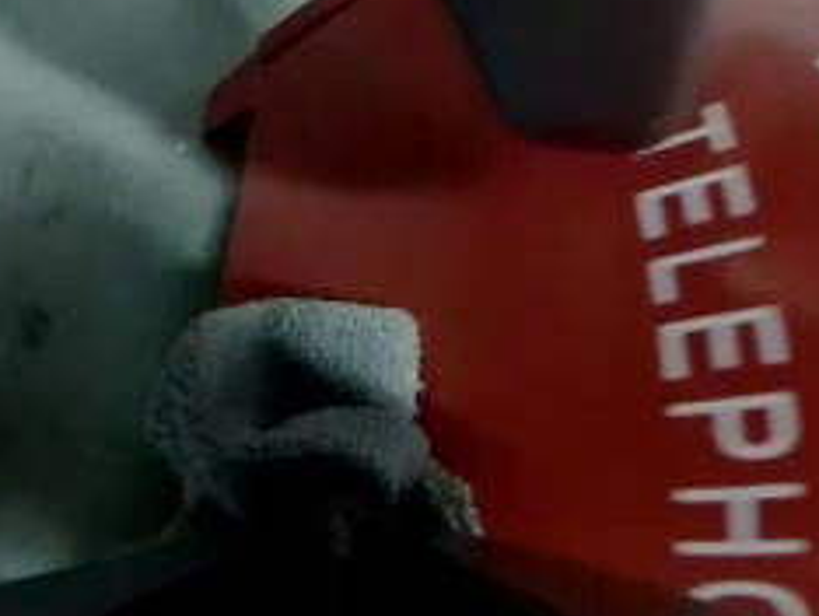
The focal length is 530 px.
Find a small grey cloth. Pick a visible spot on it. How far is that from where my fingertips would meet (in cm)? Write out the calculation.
Where the fingertips would meet: at (315, 510), depth ≈ 10.7 cm
Small grey cloth: at (337, 414), depth ≈ 11.3 cm
Forward = object depth - fingertip depth = 11.3 - 10.7 = 0.6 cm
Right of the fingertips ≈ 0.5 cm
Down from the fingertips ≈ -2.0 cm
Straight-line distance = sqrt(forward^2 + right^2 + down^2) = sqrt(0.6^2 + 0.5^2 + (-2.0)^2) = 2.1 cm
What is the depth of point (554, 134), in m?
0.066
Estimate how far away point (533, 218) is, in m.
0.107
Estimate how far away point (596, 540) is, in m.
0.078
